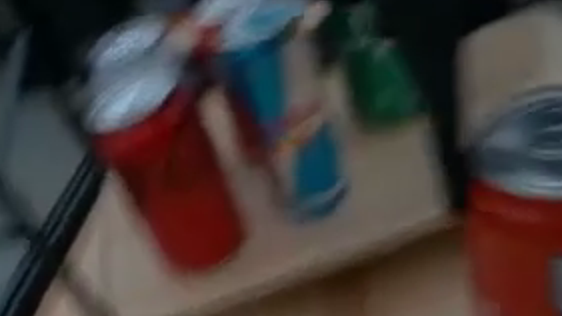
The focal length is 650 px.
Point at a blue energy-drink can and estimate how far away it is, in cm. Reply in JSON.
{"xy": [269, 47], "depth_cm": 35.9}
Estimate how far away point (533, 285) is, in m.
0.215
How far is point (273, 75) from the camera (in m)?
0.369
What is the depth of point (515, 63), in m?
0.495
